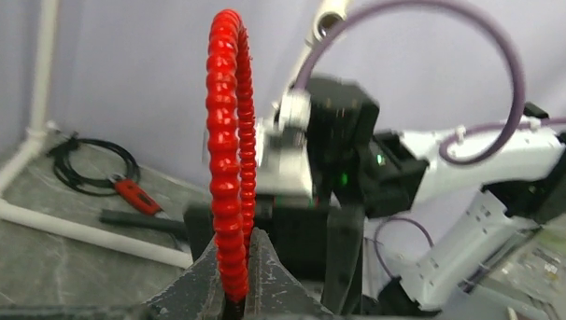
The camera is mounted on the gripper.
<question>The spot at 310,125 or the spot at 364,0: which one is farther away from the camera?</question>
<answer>spot at 364,0</answer>
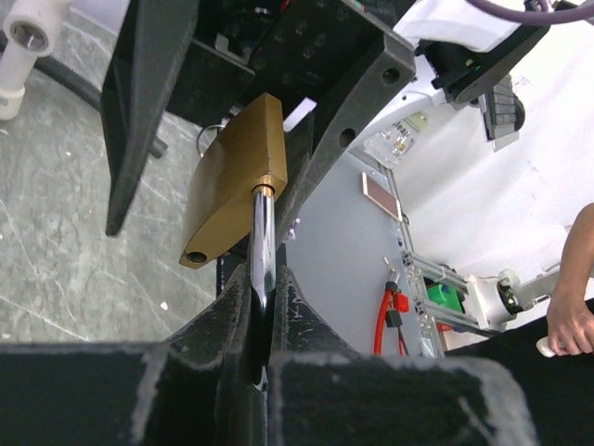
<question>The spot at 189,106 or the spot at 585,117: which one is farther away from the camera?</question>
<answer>spot at 585,117</answer>
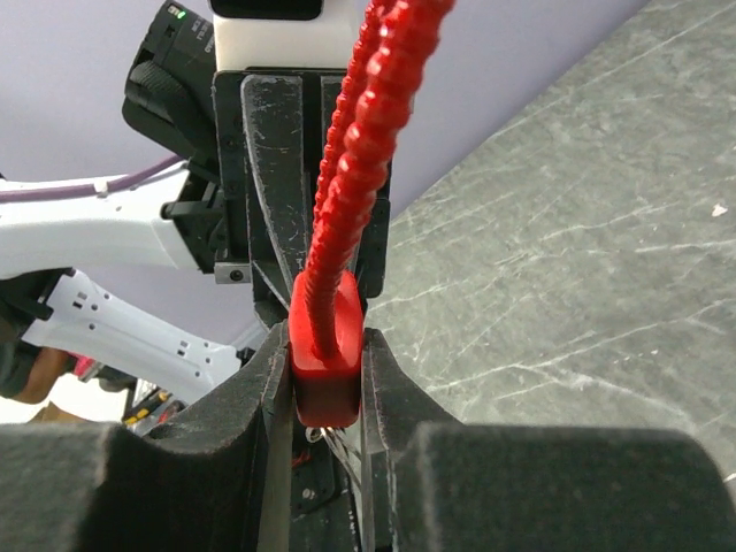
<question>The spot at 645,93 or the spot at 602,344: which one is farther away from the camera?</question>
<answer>spot at 645,93</answer>
